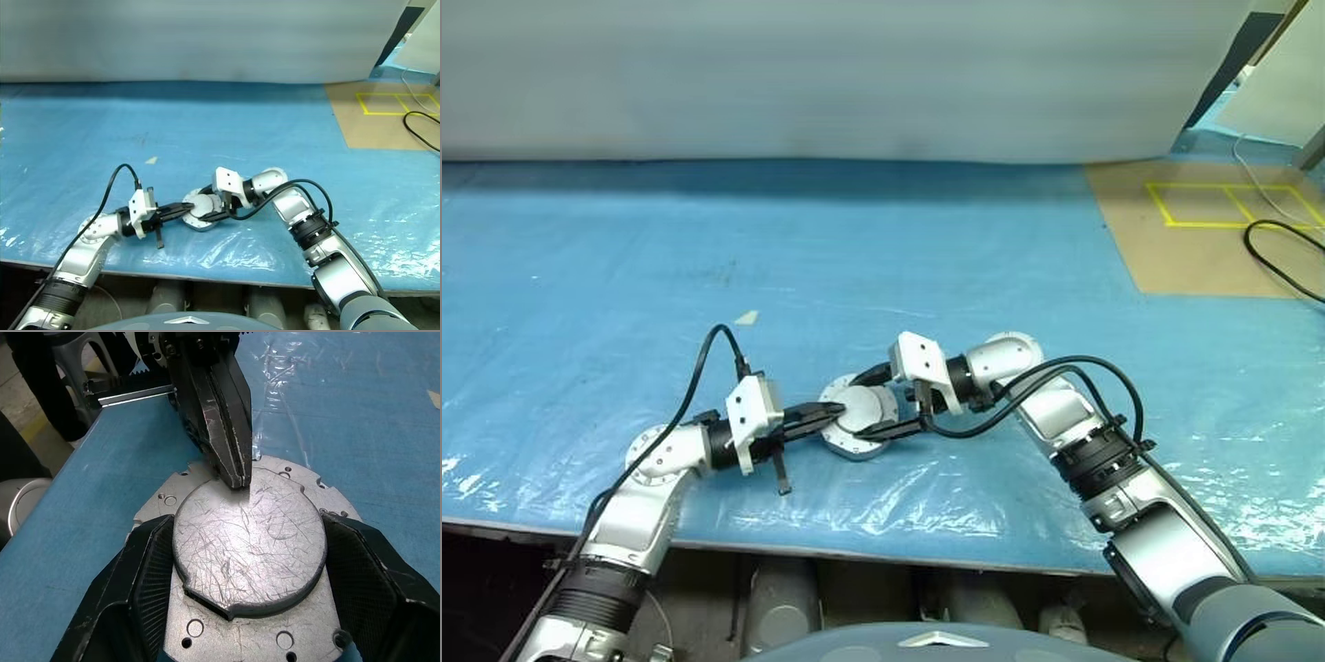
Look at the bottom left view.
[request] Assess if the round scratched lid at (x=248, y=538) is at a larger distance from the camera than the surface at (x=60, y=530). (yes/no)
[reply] no
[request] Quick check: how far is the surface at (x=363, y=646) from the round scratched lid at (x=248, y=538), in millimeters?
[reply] approx. 42 millimeters
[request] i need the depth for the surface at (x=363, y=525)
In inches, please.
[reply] approx. 3.3 inches
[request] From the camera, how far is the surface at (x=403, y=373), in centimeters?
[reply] approx. 26.0 centimeters
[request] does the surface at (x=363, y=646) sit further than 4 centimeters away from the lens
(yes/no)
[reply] yes
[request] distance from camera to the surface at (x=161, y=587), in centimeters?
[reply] approx. 7.7 centimeters
